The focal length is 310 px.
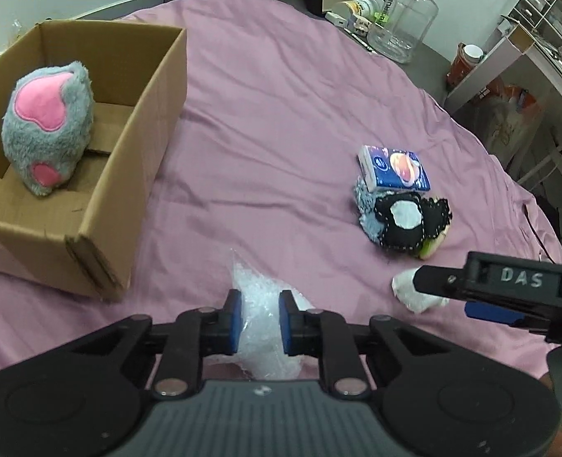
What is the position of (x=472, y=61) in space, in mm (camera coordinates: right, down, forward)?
(448, -377, 524)

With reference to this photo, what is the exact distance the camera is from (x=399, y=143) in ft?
1.20

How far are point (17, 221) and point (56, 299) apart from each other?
0.07 metres

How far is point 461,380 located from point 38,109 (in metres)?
0.26

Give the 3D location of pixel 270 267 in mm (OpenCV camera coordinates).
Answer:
(-8, 29, 227)

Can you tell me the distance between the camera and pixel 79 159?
21.9cm

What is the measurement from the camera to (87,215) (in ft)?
0.36

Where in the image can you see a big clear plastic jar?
(403,19)

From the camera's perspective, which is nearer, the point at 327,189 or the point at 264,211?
the point at 264,211

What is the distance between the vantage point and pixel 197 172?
0.25m

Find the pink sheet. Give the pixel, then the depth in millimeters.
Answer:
[277,85], 345 millimeters

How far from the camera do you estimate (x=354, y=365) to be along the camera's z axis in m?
0.07

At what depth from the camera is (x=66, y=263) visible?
115 mm

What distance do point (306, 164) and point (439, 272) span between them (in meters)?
0.17

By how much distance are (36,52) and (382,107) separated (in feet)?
1.40

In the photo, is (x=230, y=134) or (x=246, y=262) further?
(x=230, y=134)

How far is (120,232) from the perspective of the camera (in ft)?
0.49

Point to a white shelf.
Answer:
[559, 80]

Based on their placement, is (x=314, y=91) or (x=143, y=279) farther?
(x=314, y=91)

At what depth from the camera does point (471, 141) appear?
1.381ft
